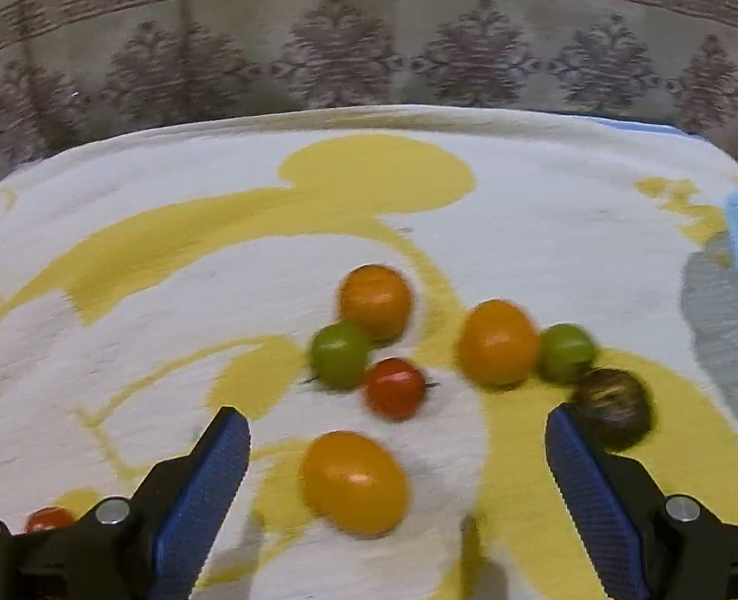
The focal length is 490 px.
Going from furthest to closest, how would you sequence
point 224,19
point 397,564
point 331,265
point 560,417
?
point 224,19 → point 331,265 → point 397,564 → point 560,417

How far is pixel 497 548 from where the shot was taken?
16.8 centimetres

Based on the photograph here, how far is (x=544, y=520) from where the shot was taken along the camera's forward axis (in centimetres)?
17.4

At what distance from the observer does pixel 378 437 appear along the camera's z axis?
208 millimetres

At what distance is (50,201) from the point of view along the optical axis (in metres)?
0.345

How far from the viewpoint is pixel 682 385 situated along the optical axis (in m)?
0.211

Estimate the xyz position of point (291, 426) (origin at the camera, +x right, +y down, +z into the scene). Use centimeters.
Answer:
(-3.5, 5.7, 21.3)

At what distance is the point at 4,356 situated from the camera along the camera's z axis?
228 mm

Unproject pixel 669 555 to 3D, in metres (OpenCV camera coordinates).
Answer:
(0.049, 0.043, 0.061)

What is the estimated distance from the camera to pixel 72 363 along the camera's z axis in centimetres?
23.0

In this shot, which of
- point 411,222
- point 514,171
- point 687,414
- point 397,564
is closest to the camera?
point 397,564

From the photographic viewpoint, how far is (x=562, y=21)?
432 millimetres

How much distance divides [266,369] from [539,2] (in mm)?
451

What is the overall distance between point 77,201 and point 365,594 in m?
0.353

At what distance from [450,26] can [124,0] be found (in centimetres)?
34.4

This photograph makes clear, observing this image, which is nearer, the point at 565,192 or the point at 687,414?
the point at 687,414

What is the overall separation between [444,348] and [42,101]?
0.528 metres

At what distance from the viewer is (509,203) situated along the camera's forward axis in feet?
1.093

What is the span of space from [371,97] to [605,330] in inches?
14.80

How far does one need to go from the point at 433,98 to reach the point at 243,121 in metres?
0.208

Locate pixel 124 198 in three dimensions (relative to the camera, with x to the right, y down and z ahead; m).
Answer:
(-0.191, -0.077, 0.339)

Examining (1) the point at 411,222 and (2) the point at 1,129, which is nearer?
(1) the point at 411,222

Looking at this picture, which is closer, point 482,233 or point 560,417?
point 560,417
